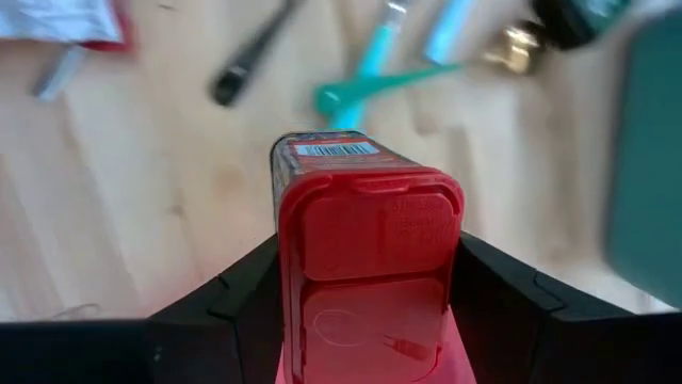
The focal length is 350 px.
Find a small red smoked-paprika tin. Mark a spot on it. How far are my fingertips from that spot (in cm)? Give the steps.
Where the fingertips would meet: at (372, 249), depth ~ 10.9 cm
Small red smoked-paprika tin: at (368, 207), depth ~ 7.6 cm
Forward = object depth - fingertip depth = 7.6 - 10.9 = -3.3 cm
Right of the fingertips ~ -0.4 cm
Down from the fingertips ~ -1.5 cm
Total distance = sqrt(forward**2 + right**2 + down**2) = sqrt((-3.3)**2 + (-0.4)**2 + (-1.5)**2) = 3.6 cm
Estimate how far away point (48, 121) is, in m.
0.209
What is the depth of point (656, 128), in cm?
26.5
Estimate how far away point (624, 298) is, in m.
0.335
